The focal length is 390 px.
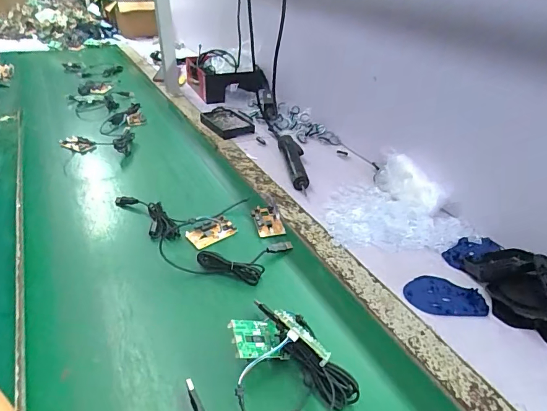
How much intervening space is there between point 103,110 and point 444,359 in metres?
1.109

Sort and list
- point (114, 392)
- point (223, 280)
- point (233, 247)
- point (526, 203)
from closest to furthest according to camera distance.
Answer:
point (114, 392) → point (223, 280) → point (233, 247) → point (526, 203)

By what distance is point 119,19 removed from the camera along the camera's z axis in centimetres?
247.9

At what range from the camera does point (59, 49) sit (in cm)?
199.0

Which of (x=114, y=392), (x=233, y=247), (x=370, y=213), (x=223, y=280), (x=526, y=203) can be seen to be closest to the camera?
(x=114, y=392)

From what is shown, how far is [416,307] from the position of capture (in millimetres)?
538

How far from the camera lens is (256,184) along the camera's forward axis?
80.8cm

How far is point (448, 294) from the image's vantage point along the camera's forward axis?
56.0 cm

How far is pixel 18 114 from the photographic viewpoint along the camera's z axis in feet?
3.795

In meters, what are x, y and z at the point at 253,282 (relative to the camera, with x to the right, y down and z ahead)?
(-0.029, 0.112, 0.564)

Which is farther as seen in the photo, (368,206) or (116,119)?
(116,119)

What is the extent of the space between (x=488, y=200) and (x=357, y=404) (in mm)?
972

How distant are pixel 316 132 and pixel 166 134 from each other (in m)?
0.404

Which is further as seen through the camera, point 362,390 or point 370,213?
point 370,213

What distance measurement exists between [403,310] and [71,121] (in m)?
1.079

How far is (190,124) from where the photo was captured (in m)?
1.082

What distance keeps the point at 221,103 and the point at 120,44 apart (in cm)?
125.9

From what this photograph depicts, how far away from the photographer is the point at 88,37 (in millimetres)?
2137

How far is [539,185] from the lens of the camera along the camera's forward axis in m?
1.059

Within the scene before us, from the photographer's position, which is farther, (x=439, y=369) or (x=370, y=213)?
(x=370, y=213)

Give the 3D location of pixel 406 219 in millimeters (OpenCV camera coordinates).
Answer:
(237, 25, 691)

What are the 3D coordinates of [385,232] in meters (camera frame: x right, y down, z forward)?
(0.193, 0.046, 0.670)

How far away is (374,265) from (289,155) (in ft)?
1.198
